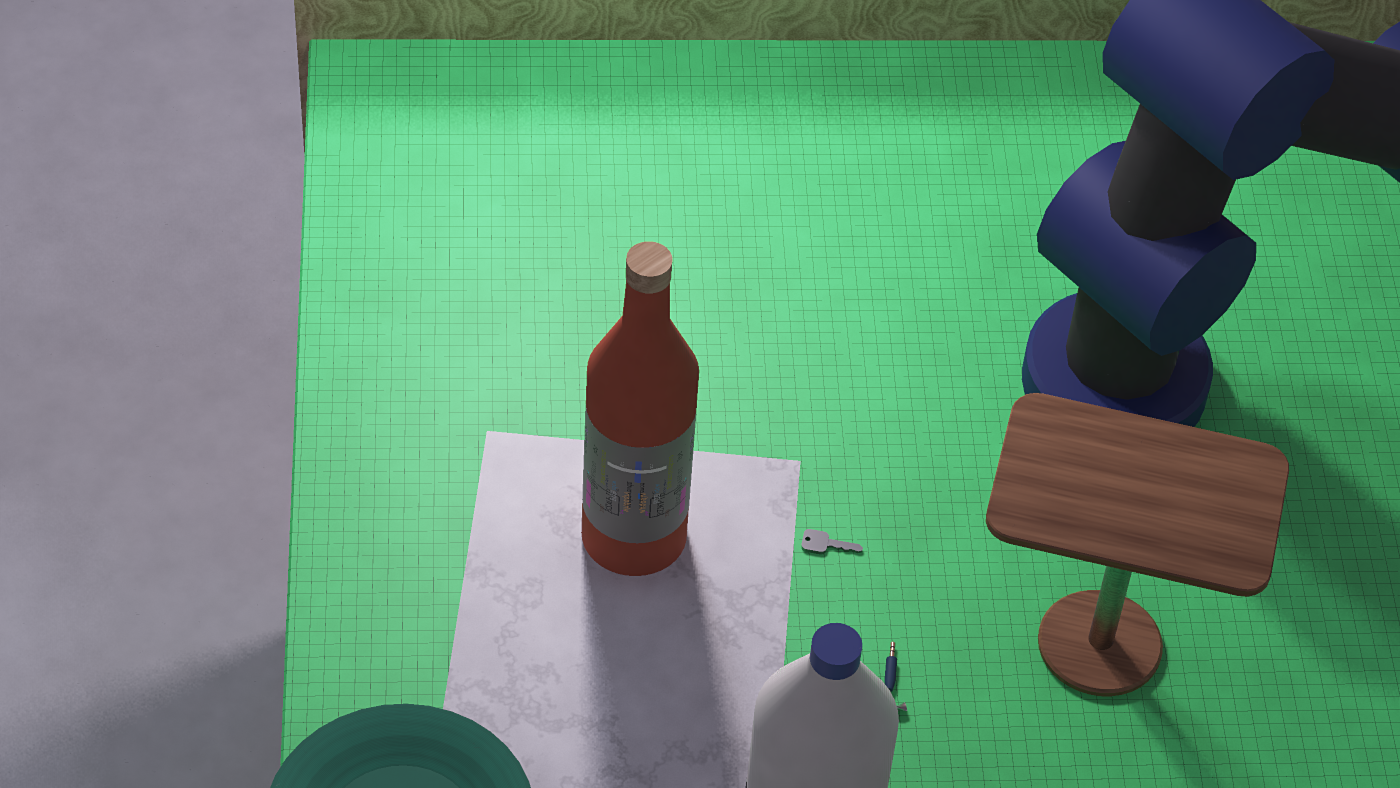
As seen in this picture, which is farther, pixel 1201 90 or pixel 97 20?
pixel 97 20

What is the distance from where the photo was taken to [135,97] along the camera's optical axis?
3.741m

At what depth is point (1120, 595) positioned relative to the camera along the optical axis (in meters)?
2.250

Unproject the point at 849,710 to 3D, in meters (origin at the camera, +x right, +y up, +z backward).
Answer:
(0.089, -0.188, -1.945)

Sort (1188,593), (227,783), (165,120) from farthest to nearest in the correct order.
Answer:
(165,120), (227,783), (1188,593)

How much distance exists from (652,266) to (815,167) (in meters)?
0.495

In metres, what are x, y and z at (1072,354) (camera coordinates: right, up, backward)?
(0.274, 0.029, -2.412)

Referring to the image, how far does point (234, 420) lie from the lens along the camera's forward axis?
345.9 cm

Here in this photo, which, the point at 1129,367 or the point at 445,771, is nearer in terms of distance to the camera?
the point at 445,771

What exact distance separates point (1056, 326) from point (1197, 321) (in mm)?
145

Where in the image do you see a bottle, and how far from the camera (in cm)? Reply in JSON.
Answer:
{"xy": [639, 427], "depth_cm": 219.6}

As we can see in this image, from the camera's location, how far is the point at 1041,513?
2.152 m

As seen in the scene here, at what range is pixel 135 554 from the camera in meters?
3.345

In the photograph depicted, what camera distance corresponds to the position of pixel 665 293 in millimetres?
2132

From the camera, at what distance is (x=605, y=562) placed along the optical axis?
2327 millimetres

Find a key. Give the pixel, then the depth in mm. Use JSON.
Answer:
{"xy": [824, 542], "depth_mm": 2353}

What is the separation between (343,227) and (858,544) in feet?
1.589

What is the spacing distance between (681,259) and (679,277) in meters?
0.018

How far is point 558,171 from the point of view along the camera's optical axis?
2569mm
